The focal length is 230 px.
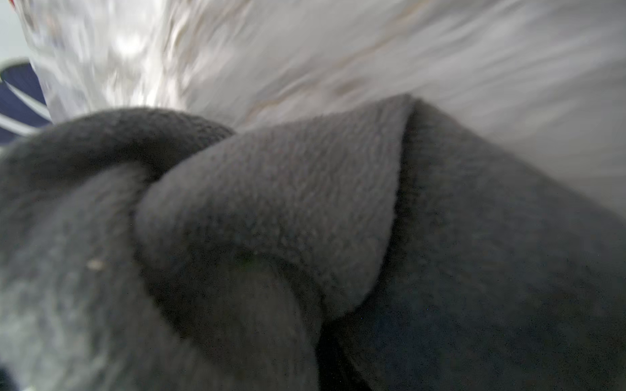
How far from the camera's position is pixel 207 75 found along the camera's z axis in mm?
98

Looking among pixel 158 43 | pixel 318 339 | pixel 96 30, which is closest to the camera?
pixel 318 339

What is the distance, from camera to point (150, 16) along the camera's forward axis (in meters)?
0.109

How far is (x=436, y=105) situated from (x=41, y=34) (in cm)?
33.7

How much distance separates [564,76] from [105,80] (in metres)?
0.233

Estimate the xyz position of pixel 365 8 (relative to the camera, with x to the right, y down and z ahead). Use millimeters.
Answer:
(15, -48, 63)

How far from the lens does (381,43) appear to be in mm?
63

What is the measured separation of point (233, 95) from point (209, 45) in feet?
0.074

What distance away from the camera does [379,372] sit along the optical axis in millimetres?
67

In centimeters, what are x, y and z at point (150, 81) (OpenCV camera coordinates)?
(-9.3, -6.1, 12.5)

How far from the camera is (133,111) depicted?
0.058m

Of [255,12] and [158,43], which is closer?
[255,12]

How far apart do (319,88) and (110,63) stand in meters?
0.161

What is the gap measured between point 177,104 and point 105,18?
83 millimetres

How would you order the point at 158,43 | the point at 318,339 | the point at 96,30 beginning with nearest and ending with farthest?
the point at 318,339 < the point at 158,43 < the point at 96,30

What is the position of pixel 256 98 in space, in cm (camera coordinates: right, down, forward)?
(-2.2, -3.6, 8.7)

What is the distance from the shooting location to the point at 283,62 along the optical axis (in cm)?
7.8

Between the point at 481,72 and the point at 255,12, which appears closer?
the point at 481,72

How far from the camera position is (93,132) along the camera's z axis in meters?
0.054

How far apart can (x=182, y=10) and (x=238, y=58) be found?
3.9cm

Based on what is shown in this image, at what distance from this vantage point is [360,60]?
0.067 meters

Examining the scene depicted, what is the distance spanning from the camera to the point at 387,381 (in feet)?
0.215

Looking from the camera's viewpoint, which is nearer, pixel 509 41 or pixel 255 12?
pixel 509 41
